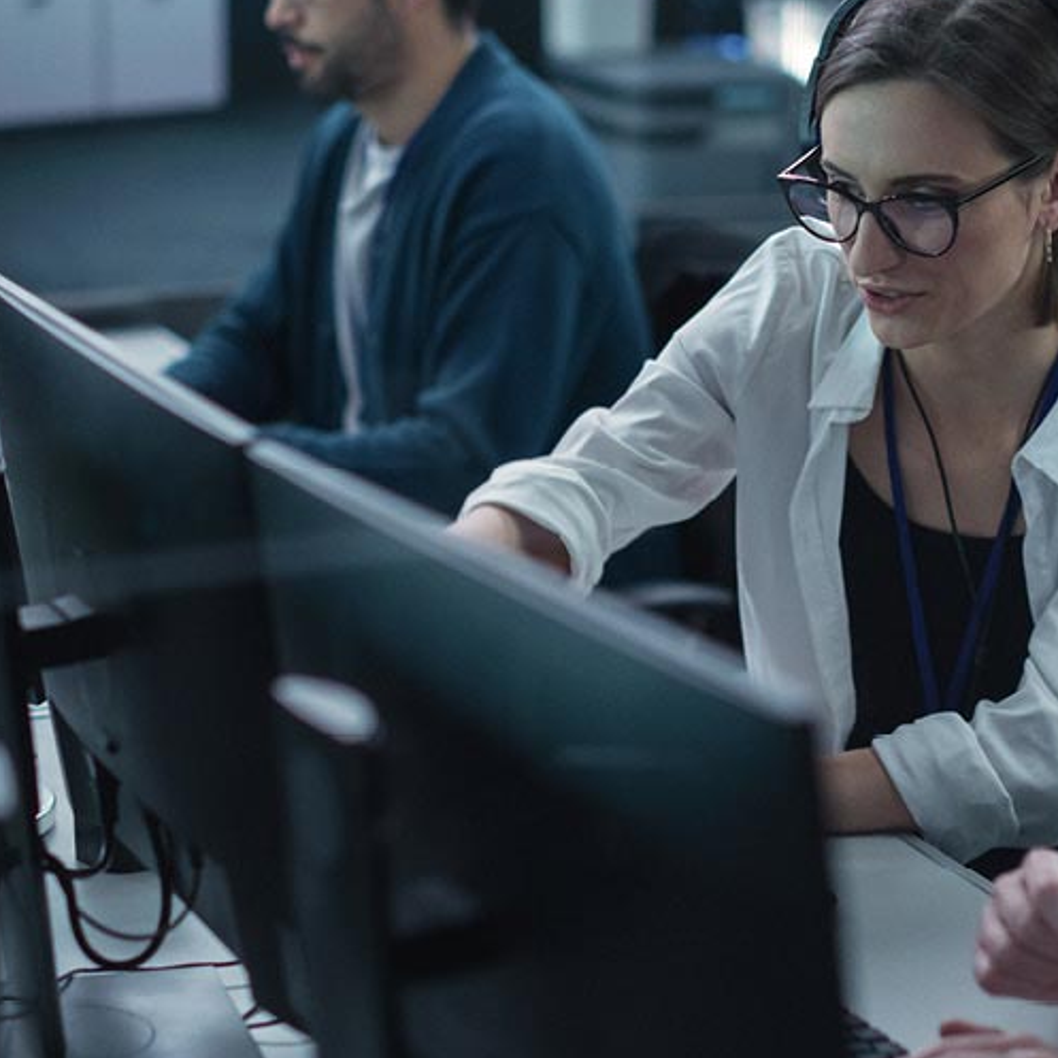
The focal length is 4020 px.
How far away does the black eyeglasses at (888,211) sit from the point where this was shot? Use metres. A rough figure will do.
The black eyeglasses at (888,211) sits about 2.23m away.
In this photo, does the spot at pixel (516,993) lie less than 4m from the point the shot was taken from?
Yes
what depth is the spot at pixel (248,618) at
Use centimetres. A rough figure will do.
About 179cm.
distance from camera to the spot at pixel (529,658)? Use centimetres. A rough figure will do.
Roughly 158cm from the viewpoint.
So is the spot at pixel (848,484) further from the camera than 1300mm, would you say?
Yes
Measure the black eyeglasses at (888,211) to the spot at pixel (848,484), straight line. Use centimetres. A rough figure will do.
~20cm
